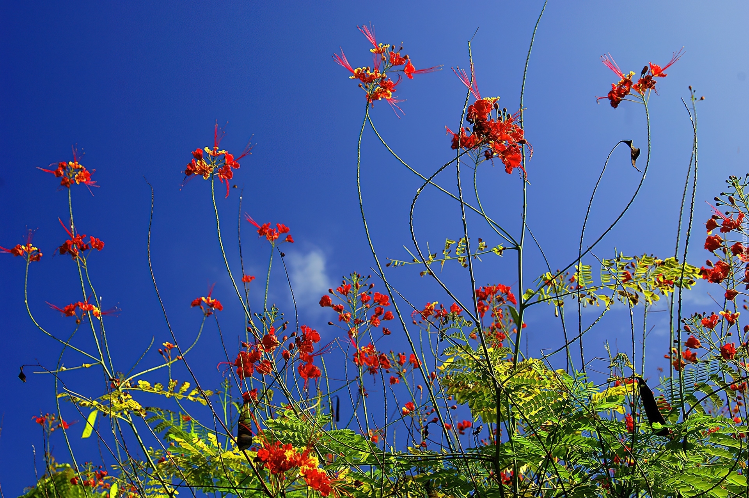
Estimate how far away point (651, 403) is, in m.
1.91
